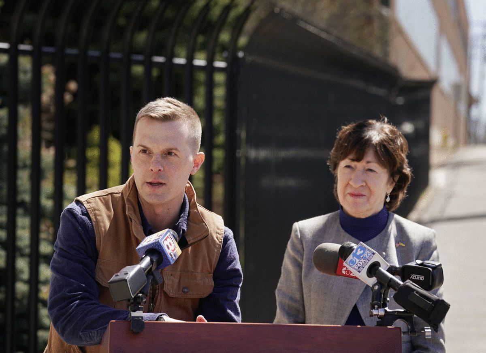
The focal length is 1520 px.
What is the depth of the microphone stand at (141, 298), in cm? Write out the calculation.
Opposite edges: (156, 270), (132, 332)
True span across the line of sight ~ 18.1 cm
Apparent span = sqrt((156 - 132)**2 + (332 - 270)**2) = 66 px
Distance = focal length * true span / apparent span = 1520 * 18.1 / 66 = 416.8 cm
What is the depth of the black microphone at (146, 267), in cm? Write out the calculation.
Opposite edges: (174, 231), (115, 301)
True span across the line of sight ~ 24.8 cm
Apparent span = sqrt((174 - 115)**2 + (301 - 231)**2) = 92 px
Distance = focal length * true span / apparent span = 1520 * 24.8 / 92 = 409.7 cm
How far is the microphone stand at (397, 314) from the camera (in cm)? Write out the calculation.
Opposite edges: (373, 285), (430, 338)
True span across the line of sight ~ 22.5 cm
Apparent span = sqrt((430 - 373)**2 + (338 - 285)**2) = 78 px
Distance = focal length * true span / apparent span = 1520 * 22.5 / 78 = 438.5 cm
